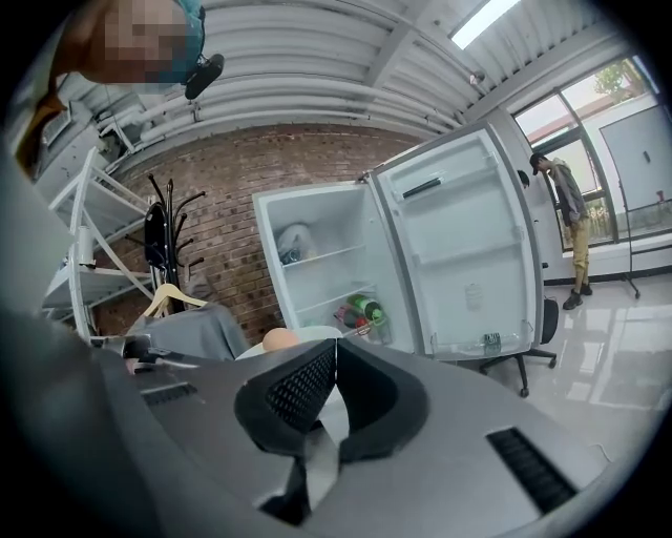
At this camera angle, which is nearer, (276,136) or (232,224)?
(232,224)

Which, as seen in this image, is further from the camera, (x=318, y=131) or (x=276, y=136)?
(x=318, y=131)

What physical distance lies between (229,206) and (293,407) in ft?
3.966

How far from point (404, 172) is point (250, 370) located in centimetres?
63.9

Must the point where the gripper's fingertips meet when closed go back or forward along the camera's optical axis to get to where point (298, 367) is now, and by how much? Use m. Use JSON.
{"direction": "back", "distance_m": 0.037}

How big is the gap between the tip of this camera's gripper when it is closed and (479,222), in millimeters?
549

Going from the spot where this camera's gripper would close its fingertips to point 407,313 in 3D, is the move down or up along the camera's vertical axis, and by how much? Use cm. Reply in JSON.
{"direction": "down", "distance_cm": 14.1}

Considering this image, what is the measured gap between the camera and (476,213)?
37.9 centimetres

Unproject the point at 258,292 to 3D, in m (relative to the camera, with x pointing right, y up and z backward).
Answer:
(-0.498, -0.172, -0.951)

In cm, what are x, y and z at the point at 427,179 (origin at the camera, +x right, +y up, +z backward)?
(30.5, 29.0, -45.1)

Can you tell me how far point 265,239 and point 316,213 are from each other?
0.318m

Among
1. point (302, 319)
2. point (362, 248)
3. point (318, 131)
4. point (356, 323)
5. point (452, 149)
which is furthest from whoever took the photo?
point (318, 131)

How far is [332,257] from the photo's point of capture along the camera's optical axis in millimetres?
998

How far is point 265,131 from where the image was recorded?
1036mm

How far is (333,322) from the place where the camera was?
3.080 feet

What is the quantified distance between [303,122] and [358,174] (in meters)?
0.722

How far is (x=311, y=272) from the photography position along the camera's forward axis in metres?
0.949

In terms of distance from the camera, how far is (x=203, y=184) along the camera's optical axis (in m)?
0.864

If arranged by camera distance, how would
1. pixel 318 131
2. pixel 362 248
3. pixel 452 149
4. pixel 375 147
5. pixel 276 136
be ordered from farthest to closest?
1. pixel 375 147
2. pixel 318 131
3. pixel 276 136
4. pixel 362 248
5. pixel 452 149

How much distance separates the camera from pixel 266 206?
499mm

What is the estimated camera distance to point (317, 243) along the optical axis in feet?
3.110

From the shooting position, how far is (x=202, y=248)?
0.847 m

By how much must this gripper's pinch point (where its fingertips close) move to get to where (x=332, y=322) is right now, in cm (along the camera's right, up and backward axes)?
(-2.0, -29.1, -83.1)

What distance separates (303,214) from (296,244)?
0.515 feet

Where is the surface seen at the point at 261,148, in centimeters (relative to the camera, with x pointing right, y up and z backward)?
(-58.9, 92.3, -102.0)

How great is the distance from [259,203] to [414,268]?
583mm

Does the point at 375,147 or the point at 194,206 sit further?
the point at 375,147
